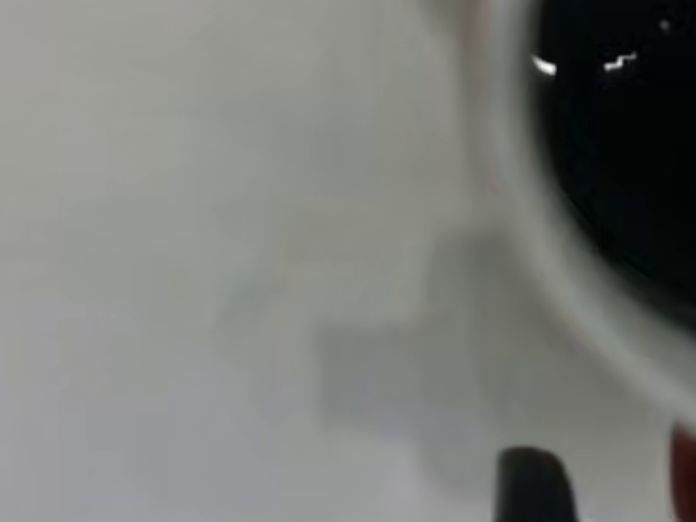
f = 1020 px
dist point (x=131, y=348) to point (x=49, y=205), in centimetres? 3.7 centimetres.
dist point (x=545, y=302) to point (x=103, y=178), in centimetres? 10.1 centimetres.
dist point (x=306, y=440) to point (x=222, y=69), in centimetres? 8.5 centimetres.
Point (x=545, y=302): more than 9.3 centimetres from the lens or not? Yes.
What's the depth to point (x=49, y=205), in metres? 0.237 metres.
